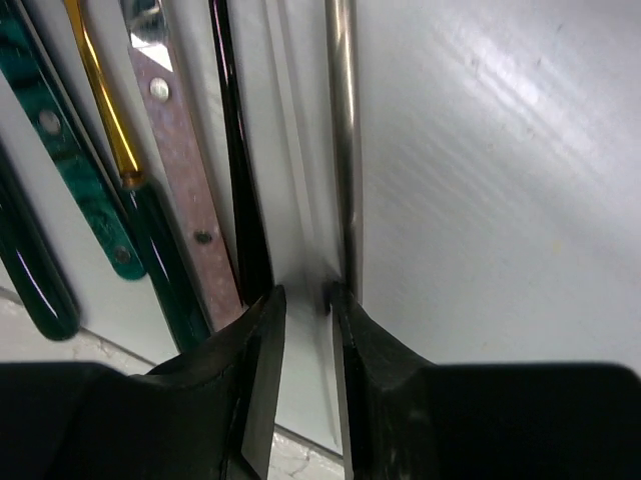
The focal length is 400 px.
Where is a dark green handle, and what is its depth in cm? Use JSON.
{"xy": [154, 239], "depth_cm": 13.2}
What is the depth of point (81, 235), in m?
0.140
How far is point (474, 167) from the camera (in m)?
0.124
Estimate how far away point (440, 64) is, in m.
0.110
